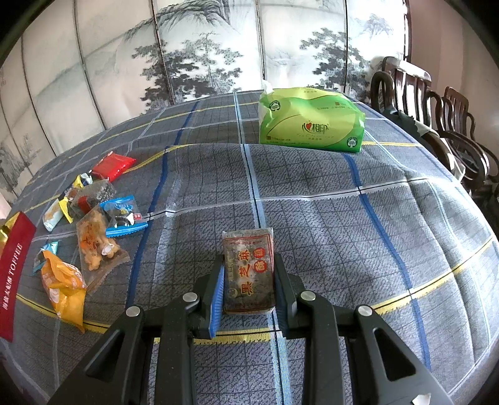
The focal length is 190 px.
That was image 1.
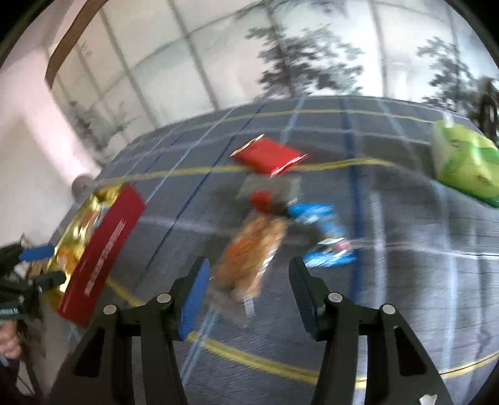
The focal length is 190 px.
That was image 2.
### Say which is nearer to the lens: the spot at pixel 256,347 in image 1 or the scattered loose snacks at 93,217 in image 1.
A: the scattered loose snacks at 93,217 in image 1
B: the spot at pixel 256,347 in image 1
B

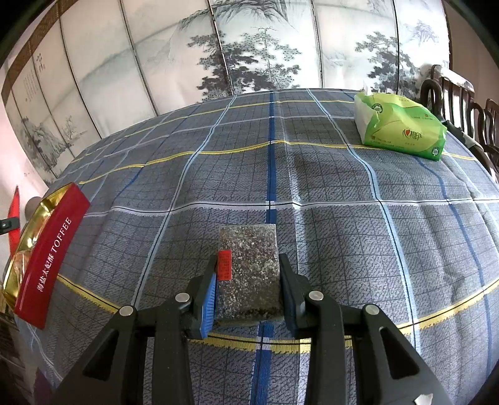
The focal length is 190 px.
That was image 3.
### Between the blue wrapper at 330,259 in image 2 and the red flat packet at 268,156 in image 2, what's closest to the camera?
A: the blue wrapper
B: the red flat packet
A

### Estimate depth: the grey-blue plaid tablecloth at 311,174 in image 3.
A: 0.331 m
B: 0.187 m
B

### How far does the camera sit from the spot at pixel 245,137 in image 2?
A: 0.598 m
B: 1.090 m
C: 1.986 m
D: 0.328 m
D

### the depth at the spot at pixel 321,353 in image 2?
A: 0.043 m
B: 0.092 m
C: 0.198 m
B

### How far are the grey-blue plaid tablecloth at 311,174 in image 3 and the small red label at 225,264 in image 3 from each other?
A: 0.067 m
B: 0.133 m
B

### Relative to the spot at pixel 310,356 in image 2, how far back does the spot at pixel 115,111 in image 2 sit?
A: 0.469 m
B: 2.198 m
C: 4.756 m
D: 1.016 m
D

